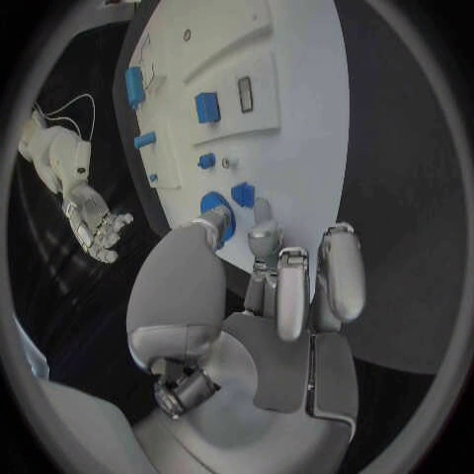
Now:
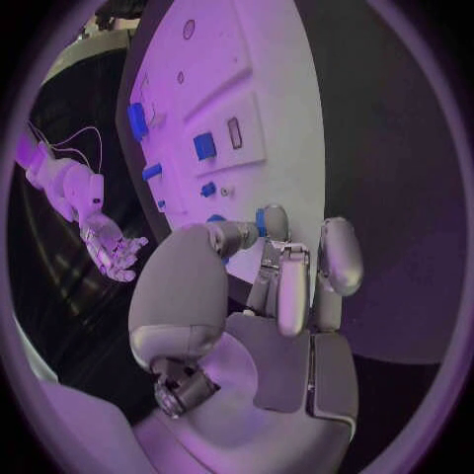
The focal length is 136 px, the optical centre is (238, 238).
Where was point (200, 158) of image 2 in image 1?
[201, 121]
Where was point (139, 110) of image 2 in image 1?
[138, 74]
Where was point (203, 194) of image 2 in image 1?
[201, 165]
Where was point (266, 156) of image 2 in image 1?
[279, 124]
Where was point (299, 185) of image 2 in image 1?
[316, 162]
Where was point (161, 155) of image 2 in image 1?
[156, 122]
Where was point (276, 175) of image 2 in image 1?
[289, 148]
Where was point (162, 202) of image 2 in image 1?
[154, 176]
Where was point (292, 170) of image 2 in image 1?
[310, 144]
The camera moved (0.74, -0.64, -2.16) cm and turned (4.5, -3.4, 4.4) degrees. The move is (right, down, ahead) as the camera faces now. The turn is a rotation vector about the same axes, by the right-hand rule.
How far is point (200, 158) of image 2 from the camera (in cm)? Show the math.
Same point in image 1: (201, 121)
Lens distortion: too large to triangulate
Estimated depth ≈ 13.1 cm
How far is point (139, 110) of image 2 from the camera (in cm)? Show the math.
Same point in image 1: (138, 74)
Lens distortion: too large to triangulate
Estimated depth ≈ 18.1 cm
